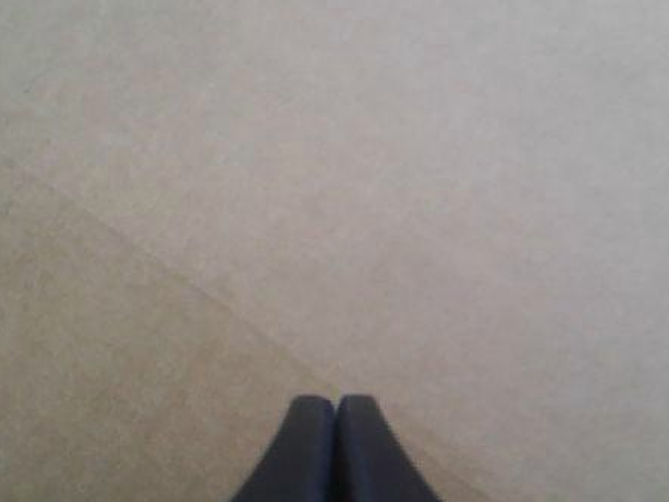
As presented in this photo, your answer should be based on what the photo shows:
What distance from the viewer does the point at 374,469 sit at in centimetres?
9.4

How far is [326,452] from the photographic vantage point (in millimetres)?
98

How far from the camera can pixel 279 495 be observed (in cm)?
8.7

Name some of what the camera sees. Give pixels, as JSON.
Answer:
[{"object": "box", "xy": [449, 196]}]

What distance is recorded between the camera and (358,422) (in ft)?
0.349
